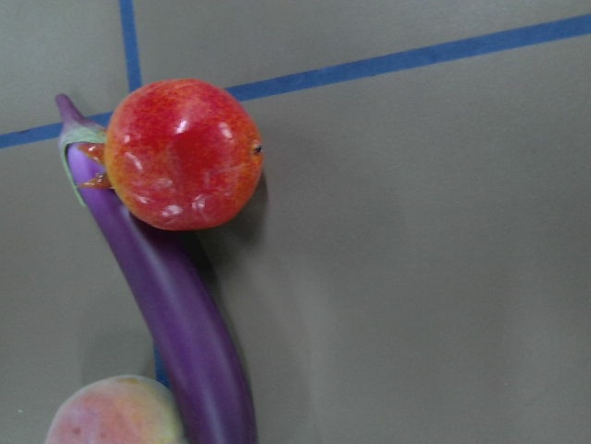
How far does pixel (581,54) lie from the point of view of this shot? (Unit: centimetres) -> 21.6 cm or so.
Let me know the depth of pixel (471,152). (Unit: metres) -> 0.230 m from the camera.
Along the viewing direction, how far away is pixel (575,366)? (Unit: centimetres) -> Around 21.8 cm.
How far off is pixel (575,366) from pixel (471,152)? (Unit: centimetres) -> 12.2 cm or so.
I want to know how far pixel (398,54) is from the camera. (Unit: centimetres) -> 23.9 cm, roughly.
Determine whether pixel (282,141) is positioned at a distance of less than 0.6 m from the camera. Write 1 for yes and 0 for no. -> 1
